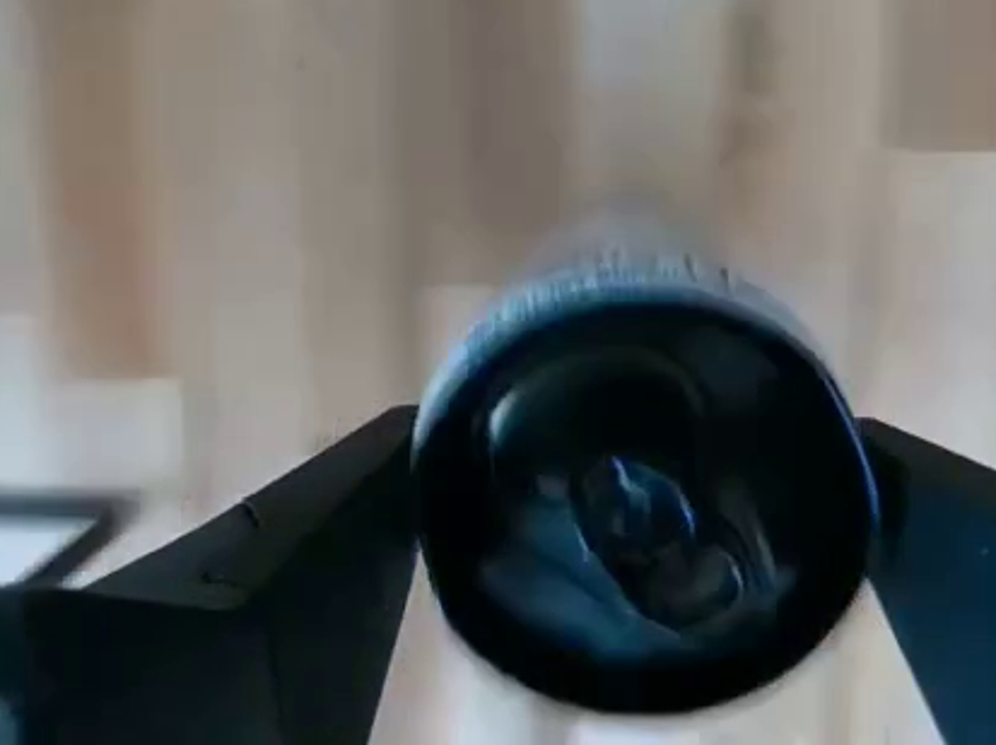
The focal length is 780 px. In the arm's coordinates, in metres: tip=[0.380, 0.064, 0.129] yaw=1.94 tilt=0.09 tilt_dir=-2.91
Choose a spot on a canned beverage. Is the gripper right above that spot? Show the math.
Canned beverage: pixel (647, 488)
Where the gripper would land: (655, 442)
Offset right in the image: about -0.003 m
Offset up in the image: about 0.003 m
Image right, in the arm's axes = (cos(yaw), sin(yaw)) = (cos(1.94), sin(1.94)) = (-0.361, 0.933)
Image up, in the arm's axes = (-sin(yaw), cos(yaw)) = (-0.933, -0.361)
Move = offset right * image right + offset up * image up = -0.003 * (-0.361, 0.933) + 0.003 * (-0.933, -0.361) = (-0.002, -0.004) m
Goal = tip + move = (0.380, 0.064) + (-0.002, -0.004) = (0.378, 0.060) m
Length of the move = sqrt((-0.002)^2 + (-0.004)^2) = 0.004 m
Lined up (within 0.02 m)? 0.004 < 0.02, so yes
